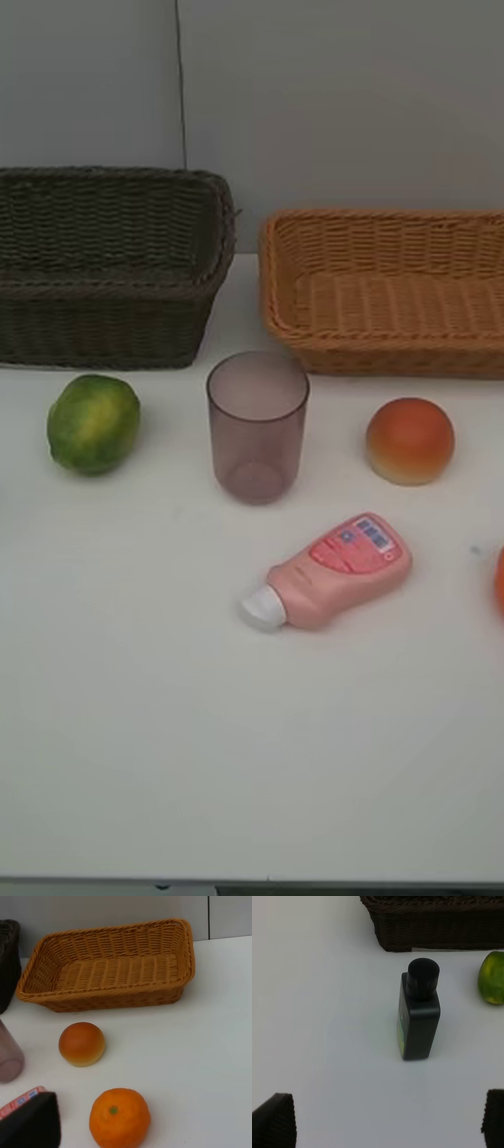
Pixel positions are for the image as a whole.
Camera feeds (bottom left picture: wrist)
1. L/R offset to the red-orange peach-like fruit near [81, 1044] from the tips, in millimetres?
Left: 125 mm.
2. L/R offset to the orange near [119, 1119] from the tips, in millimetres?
Left: 57 mm.
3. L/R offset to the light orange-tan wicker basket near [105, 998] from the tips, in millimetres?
Left: 104 mm.
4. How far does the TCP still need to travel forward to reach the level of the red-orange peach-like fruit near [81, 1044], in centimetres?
30.5 cm.
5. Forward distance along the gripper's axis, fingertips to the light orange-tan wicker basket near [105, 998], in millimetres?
397 mm.
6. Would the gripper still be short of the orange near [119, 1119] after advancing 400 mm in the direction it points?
No.
